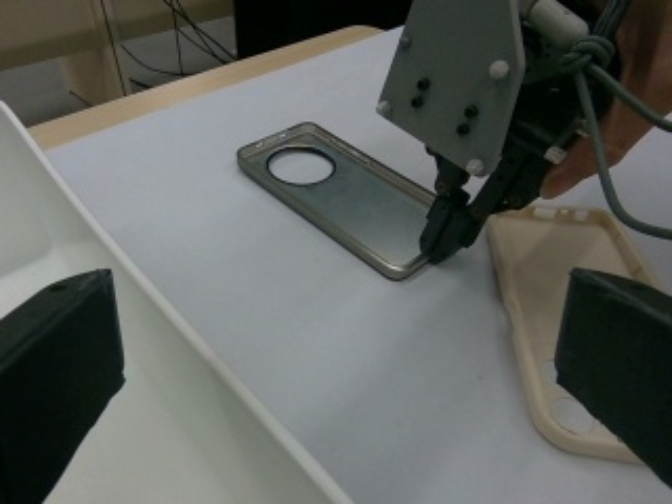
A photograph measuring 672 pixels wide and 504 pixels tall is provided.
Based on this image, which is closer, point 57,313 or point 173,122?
point 57,313

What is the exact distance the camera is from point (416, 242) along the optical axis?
298 millimetres

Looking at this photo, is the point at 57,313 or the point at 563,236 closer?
the point at 57,313

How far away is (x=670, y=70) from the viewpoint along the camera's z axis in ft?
0.581

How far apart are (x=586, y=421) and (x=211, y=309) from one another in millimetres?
189

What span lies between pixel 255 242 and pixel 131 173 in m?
0.129

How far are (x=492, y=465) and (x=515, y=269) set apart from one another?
0.415 ft

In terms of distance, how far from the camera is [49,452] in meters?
0.064

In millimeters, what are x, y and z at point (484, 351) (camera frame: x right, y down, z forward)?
(75, 51, 239)

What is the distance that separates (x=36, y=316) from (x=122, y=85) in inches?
70.78

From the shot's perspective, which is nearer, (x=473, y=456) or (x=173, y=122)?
(x=473, y=456)

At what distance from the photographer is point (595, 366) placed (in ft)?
0.278

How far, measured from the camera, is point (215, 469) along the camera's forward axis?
0.588ft

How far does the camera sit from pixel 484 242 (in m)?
0.304

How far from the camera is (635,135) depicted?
0.625 ft

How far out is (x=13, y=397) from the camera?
5.6 centimetres

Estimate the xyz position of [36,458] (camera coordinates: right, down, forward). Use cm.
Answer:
(-4.2, 2.9, 6.1)

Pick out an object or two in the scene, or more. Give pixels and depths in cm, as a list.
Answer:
- grey phone case [341,194]: 33.4 cm
